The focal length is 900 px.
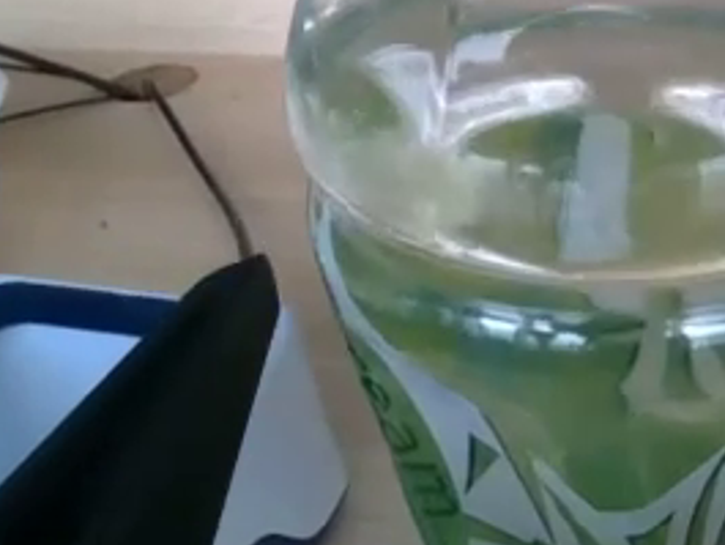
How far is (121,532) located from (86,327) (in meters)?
0.160

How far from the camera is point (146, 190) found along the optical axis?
427mm

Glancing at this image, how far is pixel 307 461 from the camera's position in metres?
0.231

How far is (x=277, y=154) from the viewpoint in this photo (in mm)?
434

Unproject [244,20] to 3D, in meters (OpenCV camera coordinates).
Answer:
(-0.061, -0.138, 0.524)

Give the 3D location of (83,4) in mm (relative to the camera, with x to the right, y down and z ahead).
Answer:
(-150, -149, 554)

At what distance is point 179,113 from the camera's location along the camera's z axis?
482 millimetres

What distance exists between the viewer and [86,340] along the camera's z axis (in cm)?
23.3

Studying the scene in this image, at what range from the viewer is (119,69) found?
1.775ft

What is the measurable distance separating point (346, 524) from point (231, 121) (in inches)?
10.41

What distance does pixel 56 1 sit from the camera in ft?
1.833

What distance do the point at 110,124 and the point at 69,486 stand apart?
41.8 centimetres

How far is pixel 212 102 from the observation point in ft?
1.604

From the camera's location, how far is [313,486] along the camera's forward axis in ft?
0.773

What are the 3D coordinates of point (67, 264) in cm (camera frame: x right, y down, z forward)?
(-11.3, -0.2, 38.8)
